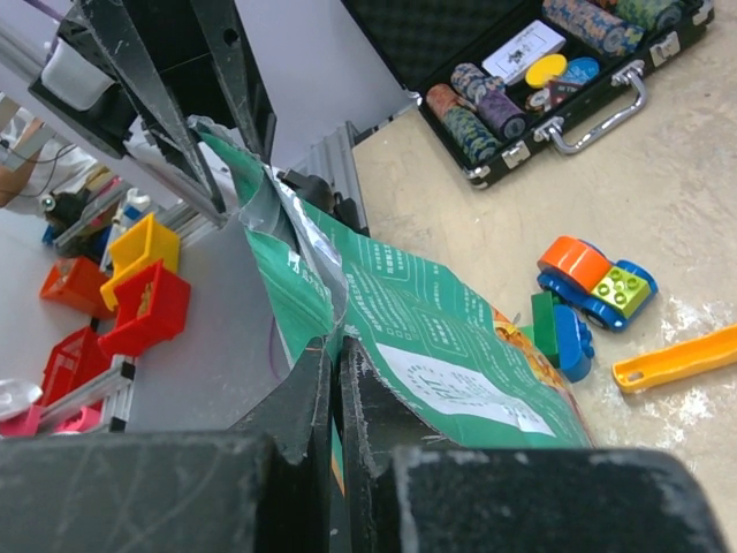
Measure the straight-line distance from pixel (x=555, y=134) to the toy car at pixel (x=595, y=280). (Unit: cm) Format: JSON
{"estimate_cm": 20.6}
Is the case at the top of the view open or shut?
It's open, with its contents showing.
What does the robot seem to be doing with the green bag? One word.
Opening
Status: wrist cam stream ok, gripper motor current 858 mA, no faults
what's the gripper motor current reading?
858 mA
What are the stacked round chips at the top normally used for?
Betting in poker games
